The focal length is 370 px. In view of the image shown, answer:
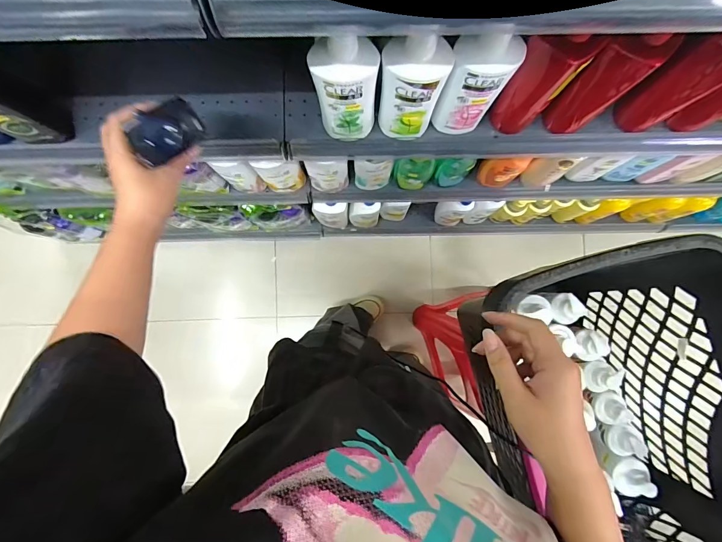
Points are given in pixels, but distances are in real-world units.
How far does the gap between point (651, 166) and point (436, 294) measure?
75.6 cm

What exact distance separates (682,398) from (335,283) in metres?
1.077

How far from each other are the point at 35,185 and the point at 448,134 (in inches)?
40.47

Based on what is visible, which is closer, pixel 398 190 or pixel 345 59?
pixel 345 59

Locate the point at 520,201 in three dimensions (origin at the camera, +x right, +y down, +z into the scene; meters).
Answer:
(0.453, -0.197, 1.040)

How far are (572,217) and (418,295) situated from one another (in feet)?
1.913

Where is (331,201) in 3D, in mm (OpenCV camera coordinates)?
(-80, -191, 1007)

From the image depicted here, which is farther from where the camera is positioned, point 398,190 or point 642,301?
point 398,190

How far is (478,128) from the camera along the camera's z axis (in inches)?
25.20

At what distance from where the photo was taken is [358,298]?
4.584 feet

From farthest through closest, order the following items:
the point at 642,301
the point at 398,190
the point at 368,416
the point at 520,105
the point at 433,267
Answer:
the point at 433,267, the point at 398,190, the point at 642,301, the point at 520,105, the point at 368,416

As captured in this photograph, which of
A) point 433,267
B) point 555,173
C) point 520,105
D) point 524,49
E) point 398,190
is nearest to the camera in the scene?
point 524,49

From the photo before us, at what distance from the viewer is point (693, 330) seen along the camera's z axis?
1.964 feet

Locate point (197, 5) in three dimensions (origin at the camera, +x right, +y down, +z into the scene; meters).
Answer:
(-0.139, -0.227, 0.315)

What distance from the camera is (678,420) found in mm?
668

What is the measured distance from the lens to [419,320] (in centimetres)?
129.7

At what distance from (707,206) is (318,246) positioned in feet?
4.004

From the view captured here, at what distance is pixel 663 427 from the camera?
0.708m

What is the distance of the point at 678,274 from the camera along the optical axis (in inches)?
23.76

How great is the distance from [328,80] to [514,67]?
240 mm

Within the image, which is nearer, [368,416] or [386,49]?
[368,416]

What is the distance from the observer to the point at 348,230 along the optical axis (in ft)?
4.167

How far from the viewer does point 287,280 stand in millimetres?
1412
